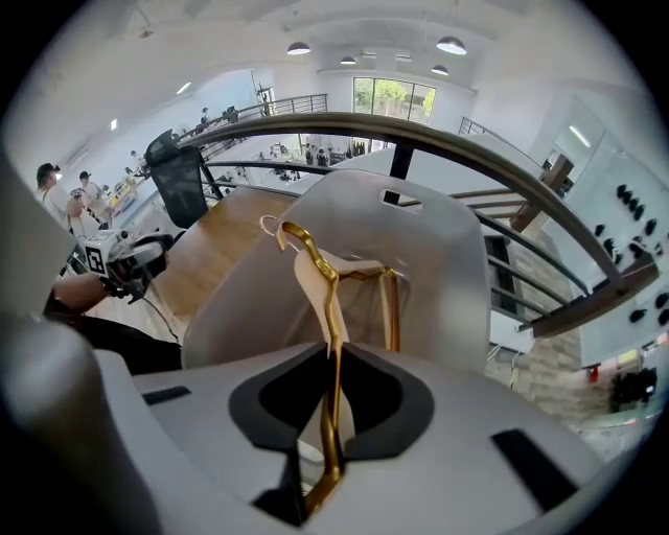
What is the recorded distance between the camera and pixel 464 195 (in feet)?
4.823

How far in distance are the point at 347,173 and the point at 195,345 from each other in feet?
1.016

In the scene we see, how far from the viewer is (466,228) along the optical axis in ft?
0.621

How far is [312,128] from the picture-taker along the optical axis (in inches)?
18.15

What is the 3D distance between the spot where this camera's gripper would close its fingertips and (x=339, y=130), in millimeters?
607

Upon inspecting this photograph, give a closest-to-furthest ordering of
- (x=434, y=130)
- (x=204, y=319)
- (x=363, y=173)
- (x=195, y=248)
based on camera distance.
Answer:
(x=204, y=319) < (x=363, y=173) < (x=434, y=130) < (x=195, y=248)

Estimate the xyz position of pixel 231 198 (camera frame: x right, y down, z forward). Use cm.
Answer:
(-49.3, -31.7, 65.0)

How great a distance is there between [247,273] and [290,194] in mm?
572

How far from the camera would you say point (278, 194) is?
0.624 meters

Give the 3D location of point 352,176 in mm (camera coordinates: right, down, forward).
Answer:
(32, -149, 246)

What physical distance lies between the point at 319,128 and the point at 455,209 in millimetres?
525

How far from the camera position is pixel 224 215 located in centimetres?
57.9

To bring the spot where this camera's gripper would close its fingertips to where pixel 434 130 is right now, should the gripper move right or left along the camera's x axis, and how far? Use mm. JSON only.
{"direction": "right", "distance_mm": 300}

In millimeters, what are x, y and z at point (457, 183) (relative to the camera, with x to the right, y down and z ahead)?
(1433, -931, 1430)

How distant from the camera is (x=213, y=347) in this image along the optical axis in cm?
12.5

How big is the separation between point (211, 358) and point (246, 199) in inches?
27.50

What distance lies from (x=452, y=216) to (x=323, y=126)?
0.514m

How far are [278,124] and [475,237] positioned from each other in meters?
0.729

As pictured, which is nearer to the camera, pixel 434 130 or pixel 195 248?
pixel 434 130

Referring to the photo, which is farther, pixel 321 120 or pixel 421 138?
pixel 321 120

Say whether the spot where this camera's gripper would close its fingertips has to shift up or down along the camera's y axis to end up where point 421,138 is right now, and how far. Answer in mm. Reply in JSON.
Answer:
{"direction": "up", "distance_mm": 422}

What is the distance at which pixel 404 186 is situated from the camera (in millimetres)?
238

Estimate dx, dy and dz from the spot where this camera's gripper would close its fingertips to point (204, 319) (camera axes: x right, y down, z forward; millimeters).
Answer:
(-121, 2, 18)

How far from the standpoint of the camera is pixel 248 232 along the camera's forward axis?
51.1 centimetres

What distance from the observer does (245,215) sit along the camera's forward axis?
56.4 cm

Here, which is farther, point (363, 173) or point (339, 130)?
point (339, 130)

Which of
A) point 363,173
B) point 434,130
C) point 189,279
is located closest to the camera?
point 363,173
